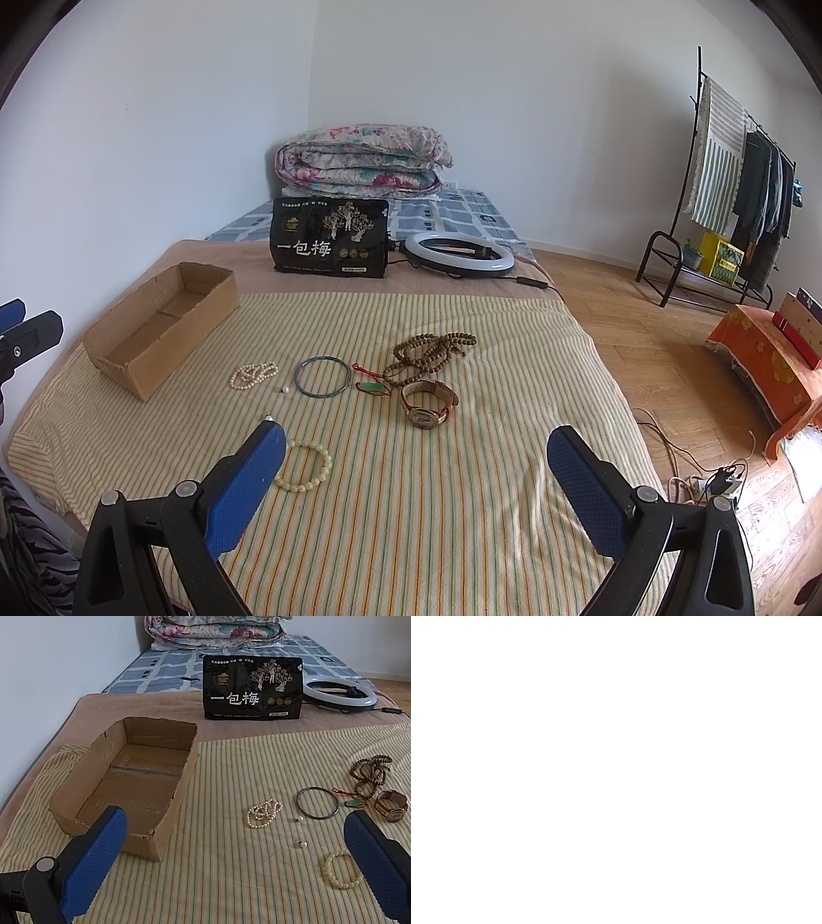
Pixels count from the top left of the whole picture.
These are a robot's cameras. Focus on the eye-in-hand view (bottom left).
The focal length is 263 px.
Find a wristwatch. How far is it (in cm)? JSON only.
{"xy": [391, 806], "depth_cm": 37.6}
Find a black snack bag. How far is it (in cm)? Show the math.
Pixel: (252, 688)
Edge pixels: (201, 687), (303, 687)
Size in pixels = 303 - 201 = 102 px
True size ≈ 23.9 cm
Depth = focal length · true size / size in pixels = 263 · 23.9 / 102 = 61.6 cm
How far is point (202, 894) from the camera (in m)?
0.269
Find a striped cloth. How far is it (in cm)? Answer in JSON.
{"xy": [232, 893], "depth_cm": 27.2}
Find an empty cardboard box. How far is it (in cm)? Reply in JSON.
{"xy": [130, 782], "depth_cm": 42.3}
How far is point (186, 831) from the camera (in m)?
0.349
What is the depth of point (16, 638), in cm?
39.0
